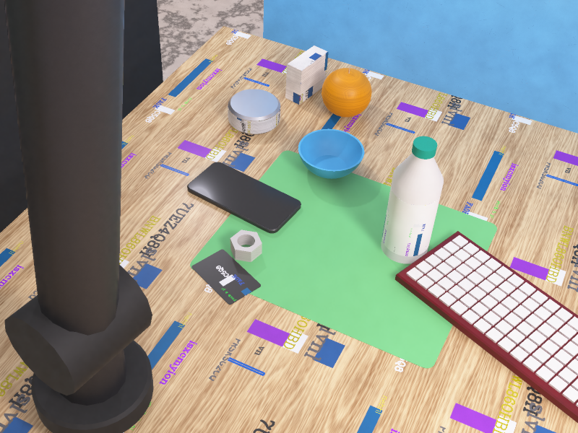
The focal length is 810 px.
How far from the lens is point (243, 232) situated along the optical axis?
3.659 feet

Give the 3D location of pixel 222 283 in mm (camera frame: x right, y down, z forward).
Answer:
(-89, 89, 1073)

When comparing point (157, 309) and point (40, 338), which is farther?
point (157, 309)

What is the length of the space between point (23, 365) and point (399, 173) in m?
0.520

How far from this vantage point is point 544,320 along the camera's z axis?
3.386 feet

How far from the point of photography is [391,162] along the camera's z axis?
1268 mm

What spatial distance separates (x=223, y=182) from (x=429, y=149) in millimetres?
342

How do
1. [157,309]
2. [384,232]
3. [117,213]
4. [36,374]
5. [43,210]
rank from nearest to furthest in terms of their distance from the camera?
[43,210] < [117,213] < [36,374] < [157,309] < [384,232]

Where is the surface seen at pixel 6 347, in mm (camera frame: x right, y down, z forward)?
(-344, 160, 986)

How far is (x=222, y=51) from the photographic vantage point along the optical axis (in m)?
1.474

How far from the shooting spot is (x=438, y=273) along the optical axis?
3.540 ft

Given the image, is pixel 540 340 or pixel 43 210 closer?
pixel 43 210

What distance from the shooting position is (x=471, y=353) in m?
1.009

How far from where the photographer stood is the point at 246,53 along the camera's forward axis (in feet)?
4.831

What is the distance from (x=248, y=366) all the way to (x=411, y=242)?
27.9 cm

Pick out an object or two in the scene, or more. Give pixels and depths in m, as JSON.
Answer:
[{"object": "nut", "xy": [248, 251], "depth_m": 1.089}, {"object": "box", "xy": [306, 74], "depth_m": 1.338}, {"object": "bottle", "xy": [412, 203], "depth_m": 1.035}, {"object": "card", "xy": [226, 276], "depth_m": 1.081}]

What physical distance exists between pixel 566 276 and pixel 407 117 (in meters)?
0.394

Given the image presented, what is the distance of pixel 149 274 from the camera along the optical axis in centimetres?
108.0
